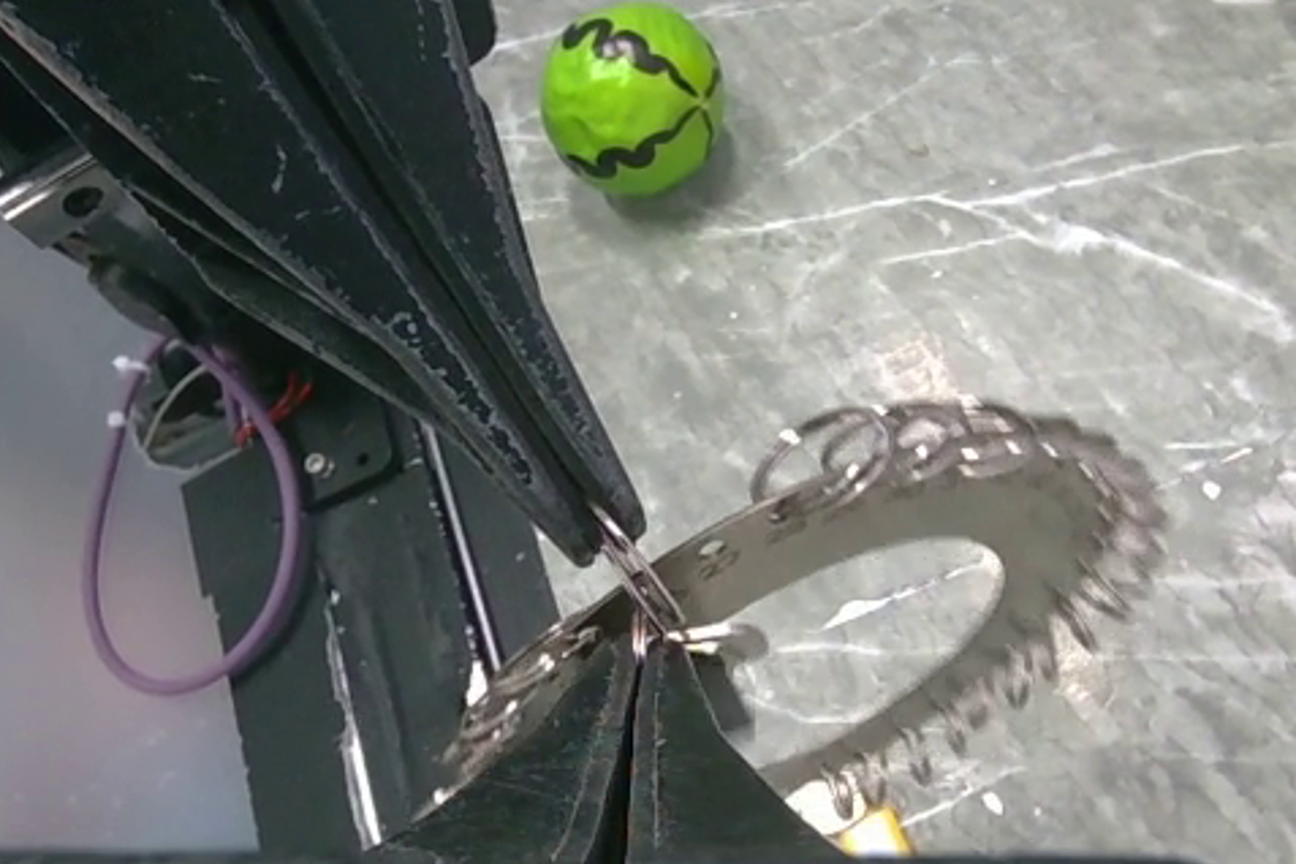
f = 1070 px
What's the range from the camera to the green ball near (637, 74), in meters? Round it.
That's 0.45 m.
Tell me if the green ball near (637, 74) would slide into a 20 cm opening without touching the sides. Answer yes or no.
Yes
